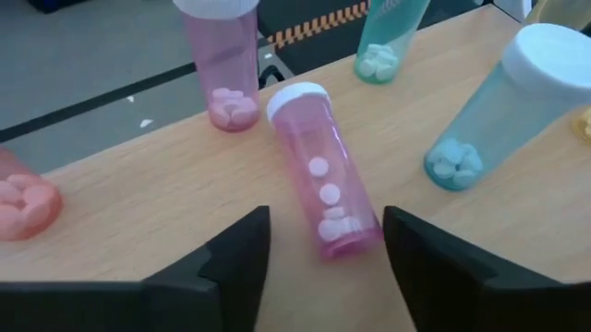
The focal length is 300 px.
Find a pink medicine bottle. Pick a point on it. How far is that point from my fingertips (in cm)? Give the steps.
Where the fingertips would meet: at (325, 221), depth ≈ 11.0 cm
Pink medicine bottle: at (325, 175), depth ≈ 10.8 cm
Ahead = object depth - fingertip depth = 10.8 - 11.0 = -0.2 cm
Right of the fingertips ≈ 0.0 cm
Down from the fingertips ≈ -1.7 cm
Distance = √(ahead² + right² + down²) = √((-0.2)² + 0.0² + (-1.7)²) = 1.7 cm
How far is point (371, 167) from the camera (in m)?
0.13
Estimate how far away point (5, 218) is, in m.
0.09
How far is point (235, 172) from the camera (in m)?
0.12
